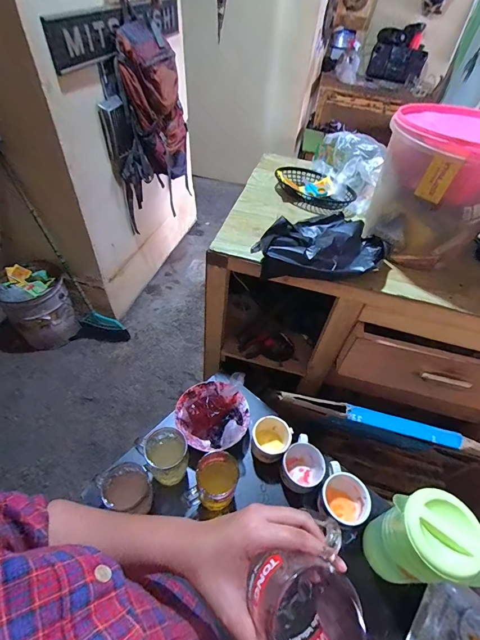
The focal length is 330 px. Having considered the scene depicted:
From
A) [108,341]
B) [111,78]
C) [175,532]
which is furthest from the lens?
[108,341]

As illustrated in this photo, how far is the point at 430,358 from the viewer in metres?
0.68

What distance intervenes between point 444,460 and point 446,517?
0.45 meters

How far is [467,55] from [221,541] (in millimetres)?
1701

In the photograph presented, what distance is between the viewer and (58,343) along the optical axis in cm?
179.9

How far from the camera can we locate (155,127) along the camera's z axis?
150.3 centimetres

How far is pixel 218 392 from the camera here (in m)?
0.75

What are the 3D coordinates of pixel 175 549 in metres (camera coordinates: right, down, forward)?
(-0.062, 0.220, 0.315)

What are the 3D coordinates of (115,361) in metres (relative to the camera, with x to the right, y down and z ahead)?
(-0.677, 0.228, 1.786)

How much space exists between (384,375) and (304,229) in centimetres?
37.2

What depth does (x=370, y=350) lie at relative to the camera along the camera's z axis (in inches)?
27.63

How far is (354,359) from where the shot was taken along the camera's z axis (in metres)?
0.73

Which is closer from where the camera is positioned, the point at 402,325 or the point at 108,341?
the point at 402,325

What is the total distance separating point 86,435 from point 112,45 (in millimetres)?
1835

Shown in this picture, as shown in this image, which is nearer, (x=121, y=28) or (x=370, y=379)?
(x=370, y=379)

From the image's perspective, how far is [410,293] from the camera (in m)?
0.63

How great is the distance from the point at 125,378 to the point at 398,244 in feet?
4.79

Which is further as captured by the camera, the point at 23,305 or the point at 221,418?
the point at 23,305

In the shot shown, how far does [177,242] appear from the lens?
2.52m

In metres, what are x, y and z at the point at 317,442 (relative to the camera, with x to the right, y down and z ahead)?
(0.206, 0.327, 0.873)

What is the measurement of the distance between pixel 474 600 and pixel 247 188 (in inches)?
38.01

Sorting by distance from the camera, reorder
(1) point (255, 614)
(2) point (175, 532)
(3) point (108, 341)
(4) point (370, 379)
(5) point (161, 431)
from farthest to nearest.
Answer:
(3) point (108, 341) > (4) point (370, 379) > (5) point (161, 431) > (2) point (175, 532) > (1) point (255, 614)

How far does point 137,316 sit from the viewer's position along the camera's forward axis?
1.97 m
